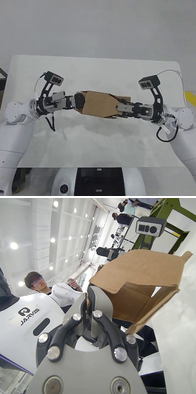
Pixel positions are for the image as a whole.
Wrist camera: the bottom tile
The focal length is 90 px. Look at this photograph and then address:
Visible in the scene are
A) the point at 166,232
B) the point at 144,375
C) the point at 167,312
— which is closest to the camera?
the point at 167,312

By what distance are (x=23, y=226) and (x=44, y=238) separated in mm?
881

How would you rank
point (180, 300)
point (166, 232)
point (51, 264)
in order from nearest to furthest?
point (180, 300), point (166, 232), point (51, 264)

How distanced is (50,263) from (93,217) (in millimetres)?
4271

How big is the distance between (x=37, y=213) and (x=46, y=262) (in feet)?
6.49

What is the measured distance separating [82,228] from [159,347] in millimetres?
6678

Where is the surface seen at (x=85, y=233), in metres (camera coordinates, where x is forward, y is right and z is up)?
(5.631, -0.853, 4.108)

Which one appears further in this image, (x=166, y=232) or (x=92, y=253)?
(x=92, y=253)

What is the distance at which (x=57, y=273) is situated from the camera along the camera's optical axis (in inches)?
197.01

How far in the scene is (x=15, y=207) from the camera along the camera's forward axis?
213.5 cm

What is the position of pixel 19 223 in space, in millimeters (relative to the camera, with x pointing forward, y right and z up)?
(2467, -2614, 2430)

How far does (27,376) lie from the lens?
3215 mm

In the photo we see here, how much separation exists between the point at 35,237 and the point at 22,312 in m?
4.31

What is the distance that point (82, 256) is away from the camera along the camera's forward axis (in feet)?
20.30

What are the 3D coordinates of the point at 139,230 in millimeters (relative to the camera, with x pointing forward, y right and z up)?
(239, 113, 180)

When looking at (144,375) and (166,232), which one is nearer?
(144,375)

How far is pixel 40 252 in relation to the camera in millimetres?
3548

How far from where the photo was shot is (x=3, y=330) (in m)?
0.23

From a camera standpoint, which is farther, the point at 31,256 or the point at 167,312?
the point at 31,256

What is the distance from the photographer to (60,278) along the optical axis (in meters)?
5.29

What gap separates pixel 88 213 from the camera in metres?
5.01

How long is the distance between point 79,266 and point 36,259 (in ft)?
9.93

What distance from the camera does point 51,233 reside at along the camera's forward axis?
3814 millimetres
